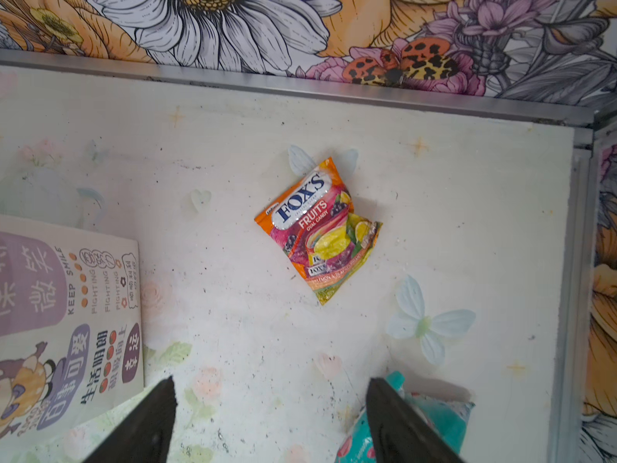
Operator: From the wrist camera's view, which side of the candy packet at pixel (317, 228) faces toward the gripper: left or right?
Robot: left
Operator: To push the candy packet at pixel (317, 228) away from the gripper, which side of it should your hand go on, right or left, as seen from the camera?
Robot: left
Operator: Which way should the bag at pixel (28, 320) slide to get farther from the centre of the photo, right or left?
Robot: left
